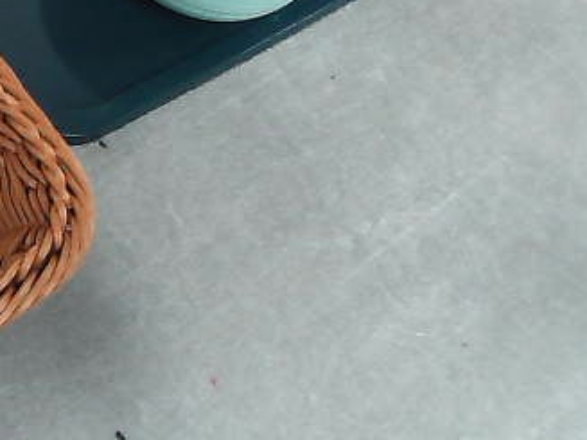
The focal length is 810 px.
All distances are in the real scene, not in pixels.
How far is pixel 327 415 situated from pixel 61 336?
4.53 inches

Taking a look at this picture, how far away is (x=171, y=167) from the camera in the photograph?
356 millimetres

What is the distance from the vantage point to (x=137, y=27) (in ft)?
1.21

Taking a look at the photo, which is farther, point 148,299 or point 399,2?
point 399,2

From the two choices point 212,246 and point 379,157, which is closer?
point 212,246

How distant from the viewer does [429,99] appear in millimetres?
421

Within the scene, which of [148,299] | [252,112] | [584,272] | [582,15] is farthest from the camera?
[582,15]

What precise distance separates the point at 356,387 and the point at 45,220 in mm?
156

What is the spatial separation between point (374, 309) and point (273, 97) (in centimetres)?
11.0

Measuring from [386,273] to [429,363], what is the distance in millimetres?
46

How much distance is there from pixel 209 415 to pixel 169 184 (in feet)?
0.33

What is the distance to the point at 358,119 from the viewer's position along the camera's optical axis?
0.40 m

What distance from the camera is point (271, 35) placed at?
394 mm

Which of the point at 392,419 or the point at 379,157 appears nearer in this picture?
the point at 392,419

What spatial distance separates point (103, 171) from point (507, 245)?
20.0cm

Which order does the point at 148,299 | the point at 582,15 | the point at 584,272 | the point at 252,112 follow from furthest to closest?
the point at 582,15, the point at 584,272, the point at 252,112, the point at 148,299

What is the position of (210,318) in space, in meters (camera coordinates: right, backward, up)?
(-0.035, -0.339, -0.041)

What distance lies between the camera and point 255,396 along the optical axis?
33.5 centimetres

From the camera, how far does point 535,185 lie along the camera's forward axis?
428 millimetres

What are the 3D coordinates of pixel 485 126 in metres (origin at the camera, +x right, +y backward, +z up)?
(0.100, -0.428, 0.048)

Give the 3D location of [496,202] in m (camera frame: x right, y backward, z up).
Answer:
(0.103, -0.415, 0.009)

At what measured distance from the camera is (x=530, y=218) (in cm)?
41.9

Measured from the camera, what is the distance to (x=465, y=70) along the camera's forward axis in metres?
0.44
